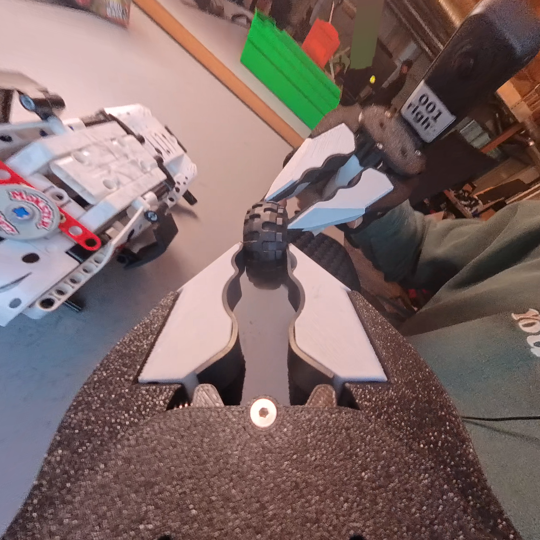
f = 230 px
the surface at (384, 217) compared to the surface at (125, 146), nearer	the surface at (125, 146)
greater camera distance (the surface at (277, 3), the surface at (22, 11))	the surface at (277, 3)
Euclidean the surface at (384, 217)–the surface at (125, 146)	28.6 cm
